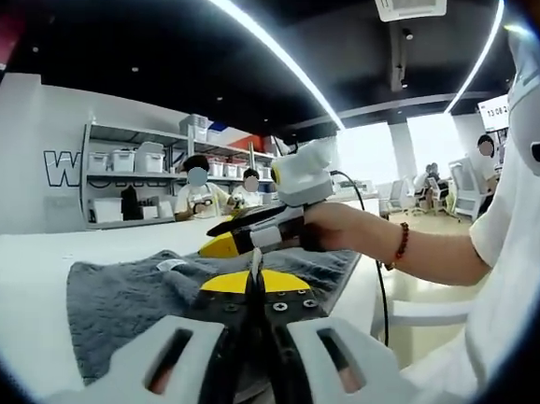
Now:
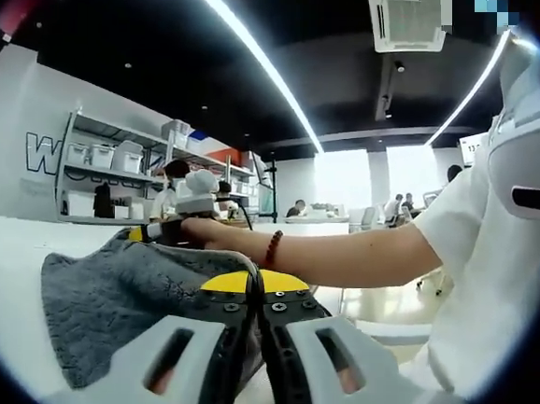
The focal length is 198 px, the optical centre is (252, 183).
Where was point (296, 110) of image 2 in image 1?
[312, 89]
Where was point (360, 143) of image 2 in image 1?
[380, 116]
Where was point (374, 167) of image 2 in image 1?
[396, 139]
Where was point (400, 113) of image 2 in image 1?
[415, 82]
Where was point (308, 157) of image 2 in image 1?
[331, 135]
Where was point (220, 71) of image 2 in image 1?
[229, 60]
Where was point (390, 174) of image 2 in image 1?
[413, 146]
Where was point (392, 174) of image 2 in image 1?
[415, 145]
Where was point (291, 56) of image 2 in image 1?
[298, 35]
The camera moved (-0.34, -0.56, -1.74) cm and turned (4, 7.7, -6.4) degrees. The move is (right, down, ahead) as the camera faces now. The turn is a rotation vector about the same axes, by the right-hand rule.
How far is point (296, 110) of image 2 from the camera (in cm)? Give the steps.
In image 1: (312, 89)
Lens distortion: too large to triangulate
Estimated depth ≈ 318.5 cm
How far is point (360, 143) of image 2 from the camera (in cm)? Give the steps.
In image 1: (380, 116)
Lens distortion: too large to triangulate
Estimated depth ≈ 511.2 cm
